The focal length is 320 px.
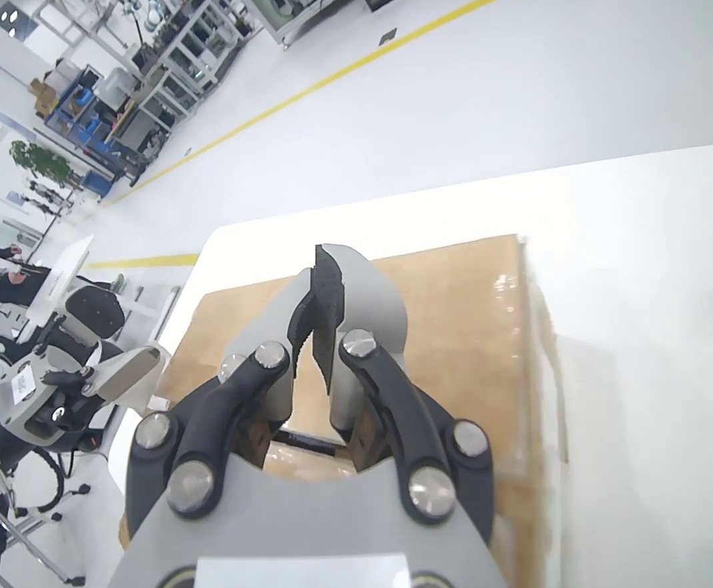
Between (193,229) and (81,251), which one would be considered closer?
(81,251)

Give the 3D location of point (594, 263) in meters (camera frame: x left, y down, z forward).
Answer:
(-0.210, -0.028, 0.294)

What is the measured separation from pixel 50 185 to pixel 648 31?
6.760 meters

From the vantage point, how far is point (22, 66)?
131.11 inches

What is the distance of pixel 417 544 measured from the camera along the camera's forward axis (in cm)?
5.5

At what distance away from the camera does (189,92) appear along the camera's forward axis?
376.7cm

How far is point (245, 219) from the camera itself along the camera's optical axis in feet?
6.364

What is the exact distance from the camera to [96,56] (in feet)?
11.753

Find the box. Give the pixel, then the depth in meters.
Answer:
(450,331), 0.169 meters

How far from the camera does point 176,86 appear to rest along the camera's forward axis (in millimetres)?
3712

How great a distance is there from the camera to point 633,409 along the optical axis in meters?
0.244

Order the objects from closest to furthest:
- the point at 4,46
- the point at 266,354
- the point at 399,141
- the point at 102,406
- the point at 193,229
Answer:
the point at 266,354 < the point at 102,406 < the point at 399,141 < the point at 193,229 < the point at 4,46

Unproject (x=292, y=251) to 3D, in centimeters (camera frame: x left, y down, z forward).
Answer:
(11.5, -7.6, 55.2)

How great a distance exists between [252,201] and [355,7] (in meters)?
1.889

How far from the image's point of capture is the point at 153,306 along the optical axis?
7.135 ft

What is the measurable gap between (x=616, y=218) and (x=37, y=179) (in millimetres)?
6721

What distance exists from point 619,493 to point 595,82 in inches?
51.65

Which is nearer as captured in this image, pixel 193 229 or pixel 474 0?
pixel 474 0
